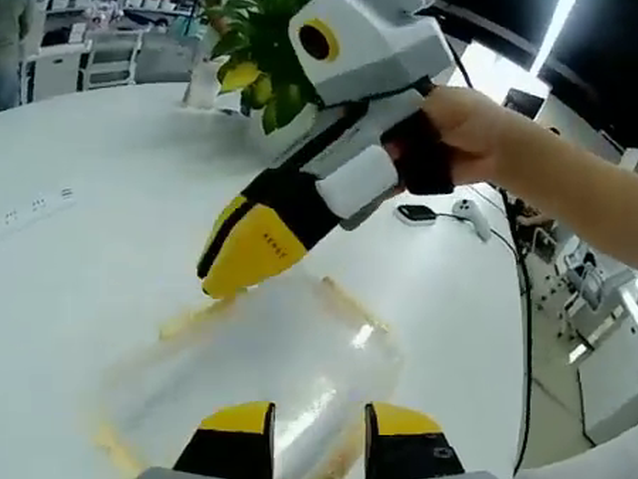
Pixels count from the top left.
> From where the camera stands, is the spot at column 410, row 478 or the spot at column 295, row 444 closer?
The spot at column 410, row 478 is the nearer one.
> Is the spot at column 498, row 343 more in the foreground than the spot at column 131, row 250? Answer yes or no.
No
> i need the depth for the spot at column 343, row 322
About 29.2 cm.
